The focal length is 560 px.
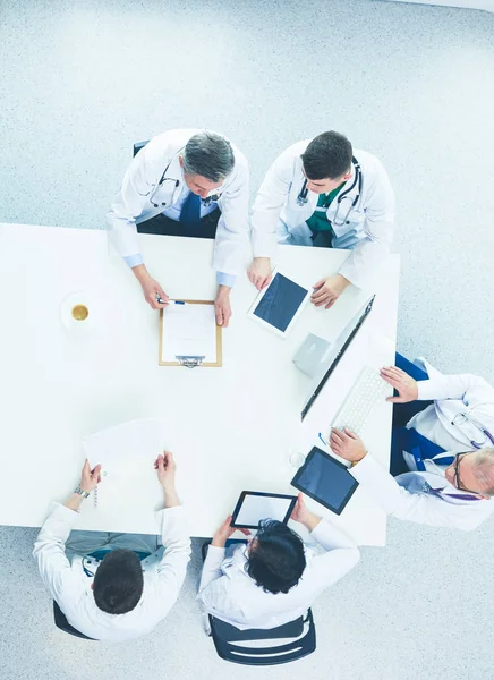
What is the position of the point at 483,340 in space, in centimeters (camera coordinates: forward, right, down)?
(257, 108, 0)

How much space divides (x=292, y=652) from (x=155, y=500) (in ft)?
2.31

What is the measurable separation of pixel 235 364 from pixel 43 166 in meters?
1.33

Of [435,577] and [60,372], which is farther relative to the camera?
[435,577]

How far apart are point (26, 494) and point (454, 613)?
1.88m

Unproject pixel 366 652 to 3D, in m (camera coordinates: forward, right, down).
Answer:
(2.39, 0.51, 1.32)

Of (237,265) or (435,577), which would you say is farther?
(435,577)

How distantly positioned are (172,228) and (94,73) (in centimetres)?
92

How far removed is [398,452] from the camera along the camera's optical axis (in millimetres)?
2094

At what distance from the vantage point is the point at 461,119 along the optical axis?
2639mm

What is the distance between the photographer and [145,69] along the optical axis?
2475mm

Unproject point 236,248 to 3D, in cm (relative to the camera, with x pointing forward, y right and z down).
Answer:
(177, -3, -29)

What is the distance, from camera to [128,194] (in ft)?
5.64

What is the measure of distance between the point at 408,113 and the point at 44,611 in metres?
2.67

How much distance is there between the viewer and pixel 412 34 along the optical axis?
8.64ft

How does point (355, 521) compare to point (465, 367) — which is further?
point (465, 367)

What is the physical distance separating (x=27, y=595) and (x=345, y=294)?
1.73m

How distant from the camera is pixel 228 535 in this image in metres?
1.79

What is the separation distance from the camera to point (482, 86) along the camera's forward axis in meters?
2.66

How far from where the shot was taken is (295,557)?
1.68 m

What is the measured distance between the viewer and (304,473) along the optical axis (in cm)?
177
